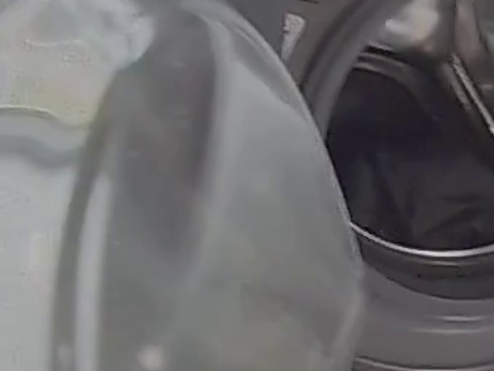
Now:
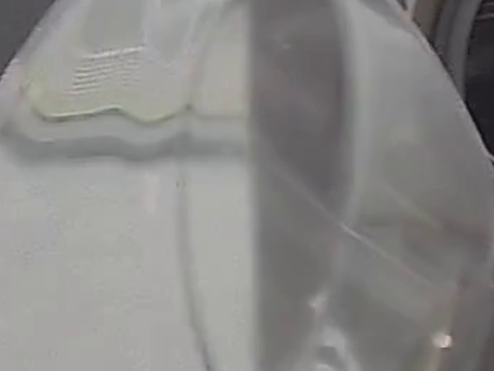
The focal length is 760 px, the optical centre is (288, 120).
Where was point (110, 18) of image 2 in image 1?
[4, 71]
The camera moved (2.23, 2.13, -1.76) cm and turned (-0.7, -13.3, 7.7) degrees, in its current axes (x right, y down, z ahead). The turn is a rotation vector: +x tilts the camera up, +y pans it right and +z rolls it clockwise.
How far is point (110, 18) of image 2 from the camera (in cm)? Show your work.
Match in image 1: (4, 71)
Lens distortion: too large to triangulate
Depth ≈ 21.3 cm
